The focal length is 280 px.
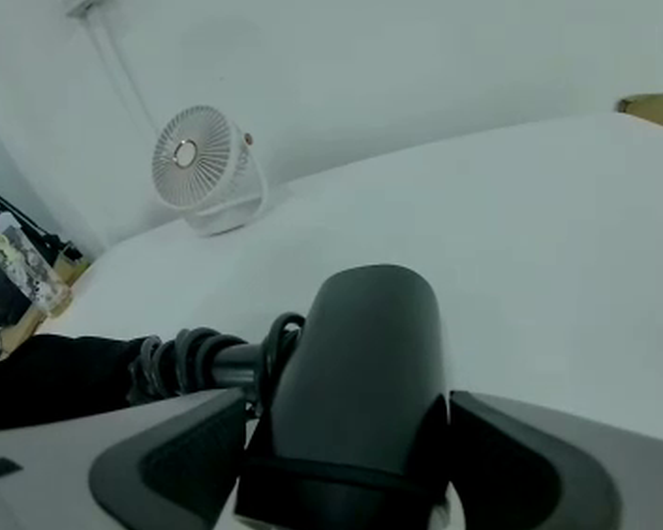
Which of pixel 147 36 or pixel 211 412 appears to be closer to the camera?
pixel 211 412

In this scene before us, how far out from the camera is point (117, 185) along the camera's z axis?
54.4 cm

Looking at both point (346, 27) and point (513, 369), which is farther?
point (346, 27)

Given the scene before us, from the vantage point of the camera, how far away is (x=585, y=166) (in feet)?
0.84

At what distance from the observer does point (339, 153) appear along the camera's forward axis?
524 millimetres

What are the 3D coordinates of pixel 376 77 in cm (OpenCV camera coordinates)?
(7.6, -33.2, 44.4)

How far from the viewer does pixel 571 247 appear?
0.19 meters

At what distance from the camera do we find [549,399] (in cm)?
12.3

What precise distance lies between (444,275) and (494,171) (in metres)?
0.19

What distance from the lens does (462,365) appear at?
160 mm

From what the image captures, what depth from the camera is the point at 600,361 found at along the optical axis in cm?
12.3

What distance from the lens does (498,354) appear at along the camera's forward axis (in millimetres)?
155

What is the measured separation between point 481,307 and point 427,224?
114mm

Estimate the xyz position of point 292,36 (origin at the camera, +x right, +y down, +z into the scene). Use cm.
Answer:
(-7.2, -38.3, 40.0)

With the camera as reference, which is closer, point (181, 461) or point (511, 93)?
point (181, 461)

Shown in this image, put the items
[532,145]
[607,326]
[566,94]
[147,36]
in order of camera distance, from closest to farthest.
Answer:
1. [607,326]
2. [532,145]
3. [147,36]
4. [566,94]

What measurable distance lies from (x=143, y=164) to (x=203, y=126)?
0.939 feet

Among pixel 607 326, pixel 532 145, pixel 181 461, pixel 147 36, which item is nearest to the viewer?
pixel 181 461

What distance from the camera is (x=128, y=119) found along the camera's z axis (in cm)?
46.5

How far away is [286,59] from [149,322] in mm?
458

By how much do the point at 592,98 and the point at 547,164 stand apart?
1.439ft

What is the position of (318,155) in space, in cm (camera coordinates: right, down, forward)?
(-2.7, -21.2, 52.5)
